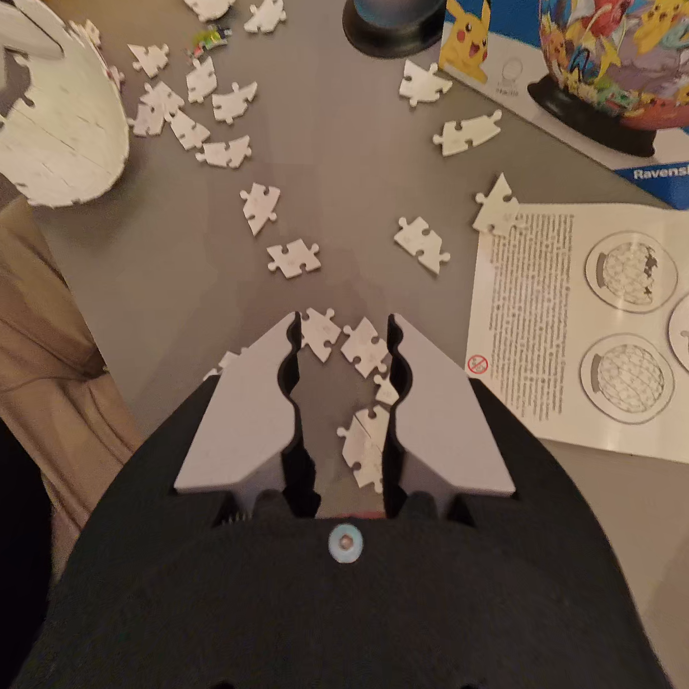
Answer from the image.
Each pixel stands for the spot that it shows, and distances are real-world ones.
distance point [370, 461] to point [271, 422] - 12.3 cm
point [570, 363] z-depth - 17.4 cm
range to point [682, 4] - 11.9 cm
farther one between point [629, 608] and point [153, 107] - point [153, 107]
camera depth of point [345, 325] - 20.1 cm
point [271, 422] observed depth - 7.6 cm
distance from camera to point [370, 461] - 18.2 cm
